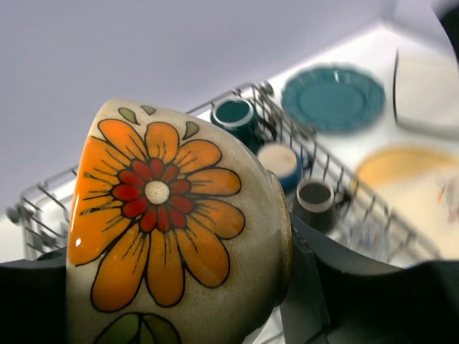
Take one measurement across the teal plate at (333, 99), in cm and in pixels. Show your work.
True span ≈ 20.0 cm
Edges: (282, 98), (384, 98)
Span in pixels = 384 - 282 = 102 px
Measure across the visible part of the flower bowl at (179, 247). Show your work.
True span ≈ 6.6 cm
Edges: (70, 221), (289, 221)
Span in pixels = 289 - 70 = 219 px
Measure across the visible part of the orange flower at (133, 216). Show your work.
True span ≈ 4.4 cm
Edges: (73, 209), (241, 230)
Span in pixels = √((241 - 73)² + (230 - 209)²) = 169 px
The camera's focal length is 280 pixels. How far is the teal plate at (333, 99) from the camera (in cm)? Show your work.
Depth = focal length · true span / span in pixels = 280 · 20.0 / 102 = 54.9 cm
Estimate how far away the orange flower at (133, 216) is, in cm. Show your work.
Depth = focal length · true span / span in pixels = 280 · 4.4 / 169 = 7.3 cm
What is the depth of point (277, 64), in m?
0.654
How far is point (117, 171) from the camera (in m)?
0.075
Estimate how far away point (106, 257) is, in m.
0.067
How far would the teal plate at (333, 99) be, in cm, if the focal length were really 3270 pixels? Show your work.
Depth = focal length · true span / span in pixels = 3270 · 20.0 / 102 = 641.2 cm
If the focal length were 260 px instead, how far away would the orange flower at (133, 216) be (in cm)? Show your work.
Depth = focal length · true span / span in pixels = 260 · 4.4 / 169 = 6.8 cm
